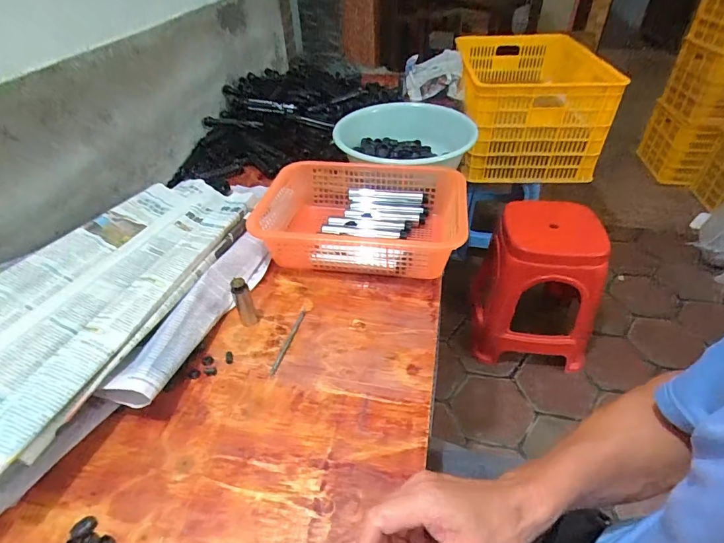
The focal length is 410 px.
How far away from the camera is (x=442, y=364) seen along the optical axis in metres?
1.272

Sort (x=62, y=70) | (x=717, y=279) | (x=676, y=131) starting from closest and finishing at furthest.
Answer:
(x=62, y=70), (x=717, y=279), (x=676, y=131)

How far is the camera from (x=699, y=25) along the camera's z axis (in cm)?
169.9

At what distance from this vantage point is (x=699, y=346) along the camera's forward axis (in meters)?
1.252

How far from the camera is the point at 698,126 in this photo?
185.5cm

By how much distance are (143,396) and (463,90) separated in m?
1.066

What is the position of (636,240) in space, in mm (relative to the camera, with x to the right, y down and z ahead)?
(1151, -129, 1707)

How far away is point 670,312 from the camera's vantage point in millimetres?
1349

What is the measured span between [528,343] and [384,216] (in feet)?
2.357

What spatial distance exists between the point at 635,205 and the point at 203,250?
182.9 centimetres

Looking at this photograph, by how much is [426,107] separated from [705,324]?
45.06 inches

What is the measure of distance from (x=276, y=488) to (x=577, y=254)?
944 mm

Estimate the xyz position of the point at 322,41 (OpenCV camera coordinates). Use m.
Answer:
(-0.198, -1.139, 2.014)

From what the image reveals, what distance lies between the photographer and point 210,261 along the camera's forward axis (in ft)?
2.017

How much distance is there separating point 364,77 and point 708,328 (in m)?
1.346

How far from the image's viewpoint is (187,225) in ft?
2.327

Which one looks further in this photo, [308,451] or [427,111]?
[427,111]

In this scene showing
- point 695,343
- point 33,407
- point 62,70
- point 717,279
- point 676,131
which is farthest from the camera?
point 676,131

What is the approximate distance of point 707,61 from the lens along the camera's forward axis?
171.1cm

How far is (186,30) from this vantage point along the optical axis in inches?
32.91

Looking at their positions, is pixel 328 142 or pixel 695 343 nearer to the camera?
pixel 328 142

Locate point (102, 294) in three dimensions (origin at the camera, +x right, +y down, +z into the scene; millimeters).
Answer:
(-351, 31, 549)

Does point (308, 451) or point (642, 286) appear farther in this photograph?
point (642, 286)
